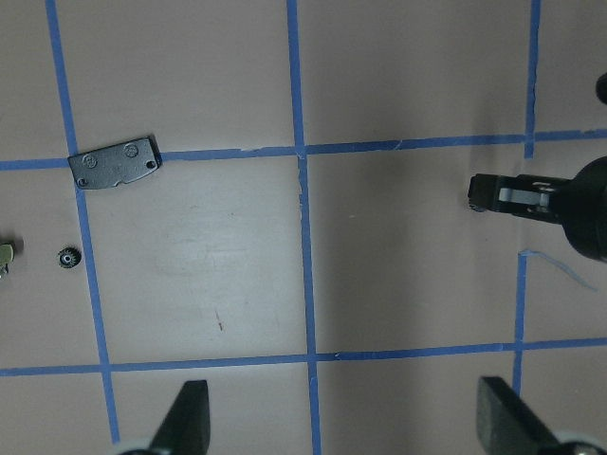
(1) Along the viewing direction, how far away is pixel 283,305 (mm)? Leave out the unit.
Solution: 508
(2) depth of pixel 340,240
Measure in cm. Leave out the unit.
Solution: 49.3
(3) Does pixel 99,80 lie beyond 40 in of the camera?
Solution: nope
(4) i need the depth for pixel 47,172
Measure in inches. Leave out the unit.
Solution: 18.3
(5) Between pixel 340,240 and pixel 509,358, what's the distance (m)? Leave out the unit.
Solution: 0.252
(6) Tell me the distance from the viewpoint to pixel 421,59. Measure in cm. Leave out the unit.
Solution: 44.4
